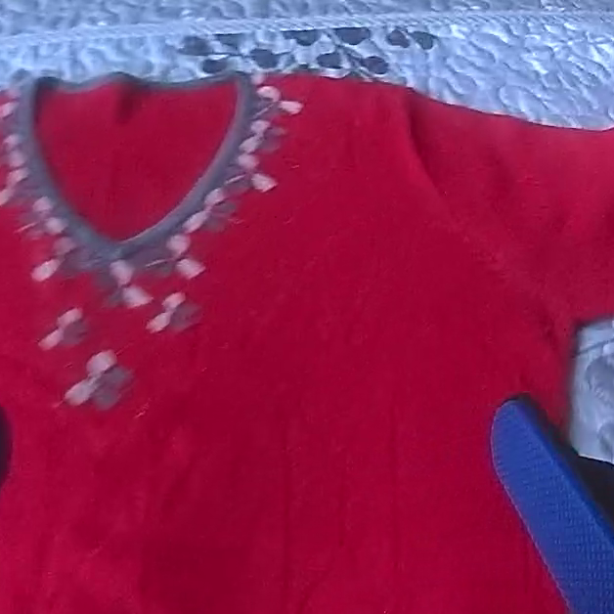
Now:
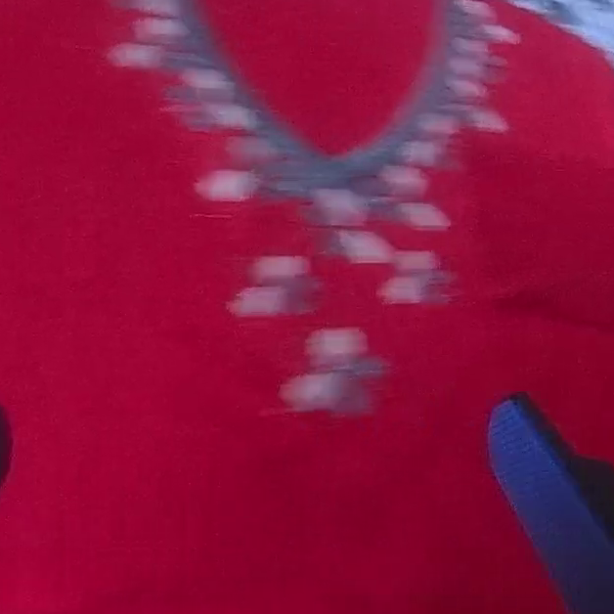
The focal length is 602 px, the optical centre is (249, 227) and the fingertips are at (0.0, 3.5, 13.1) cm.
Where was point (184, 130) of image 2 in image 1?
[27, 240]
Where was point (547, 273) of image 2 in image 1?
[296, 291]
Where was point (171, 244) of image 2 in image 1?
[8, 311]
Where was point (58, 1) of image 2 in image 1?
out of view
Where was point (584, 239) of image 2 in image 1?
[342, 258]
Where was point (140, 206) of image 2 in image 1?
out of view
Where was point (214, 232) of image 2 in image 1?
[36, 301]
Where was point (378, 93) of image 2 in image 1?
[171, 184]
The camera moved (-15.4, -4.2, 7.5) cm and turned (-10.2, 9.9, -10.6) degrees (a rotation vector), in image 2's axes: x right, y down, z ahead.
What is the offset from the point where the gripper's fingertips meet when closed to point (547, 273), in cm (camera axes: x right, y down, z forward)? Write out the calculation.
Match in image 1: (296, 291)
Lens distortion: too large to triangulate
Estimated depth ≈ 23.0 cm
Right of the camera ≈ 12.5 cm
Down from the camera ≈ 1.9 cm
From the fingertips = (right, down, depth) - fingertips = (12.5, 1.9, 23.0) - (0.0, 3.5, 13.1) = (12.5, -1.6, 9.9) cm
Between the fingers? no
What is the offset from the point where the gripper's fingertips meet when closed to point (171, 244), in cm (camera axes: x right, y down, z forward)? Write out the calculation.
Match in image 1: (8, 311)
Lens distortion: too large to triangulate
Estimated depth ≈ 19.6 cm
Right of the camera = (x - centre x) × depth / focal length = (171 - 249) × 19.6 / 602 = -2.5 cm
Down from the camera = (y - centre y) × depth / focal length = (244 - 227) × 19.6 / 602 = 0.6 cm
From the fingertips = (right, down, depth) - fingertips = (-2.5, 0.6, 19.6) - (0.0, 3.5, 13.1) = (-2.5, -2.9, 6.5) cm
Between the fingers? no
